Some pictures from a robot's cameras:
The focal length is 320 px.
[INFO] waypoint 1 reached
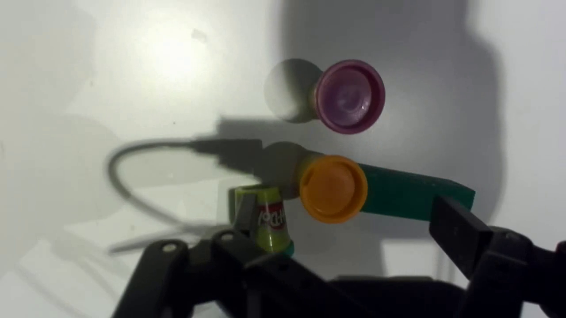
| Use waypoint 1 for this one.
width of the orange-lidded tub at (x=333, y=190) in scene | 5 centimeters |
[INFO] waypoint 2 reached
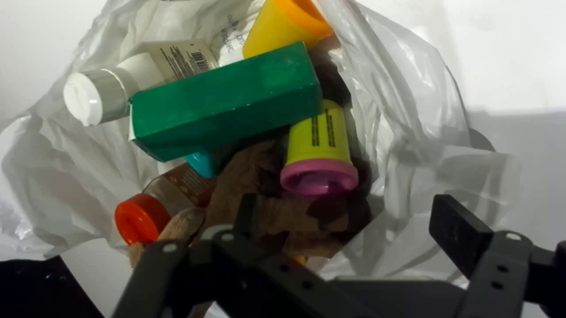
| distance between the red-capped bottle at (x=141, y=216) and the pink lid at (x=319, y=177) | 12 centimeters |
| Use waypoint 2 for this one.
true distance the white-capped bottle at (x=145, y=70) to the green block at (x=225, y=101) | 7 centimeters |
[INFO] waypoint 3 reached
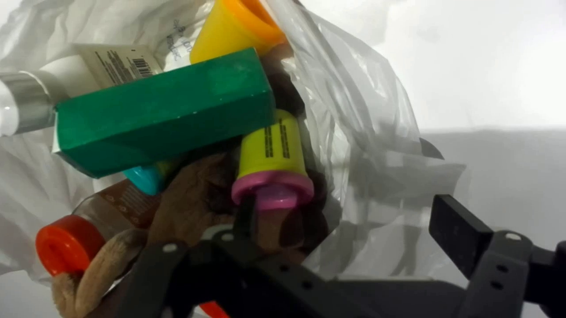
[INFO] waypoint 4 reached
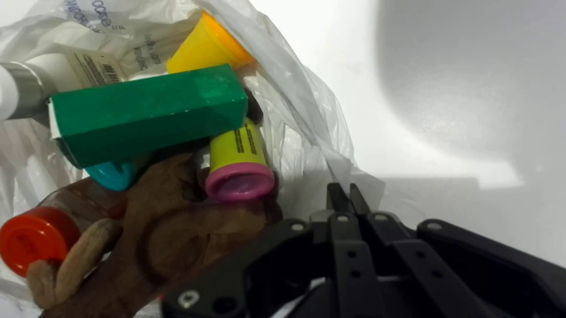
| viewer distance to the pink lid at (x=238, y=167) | 22 centimeters |
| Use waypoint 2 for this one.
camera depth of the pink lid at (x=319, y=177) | 21 centimeters |
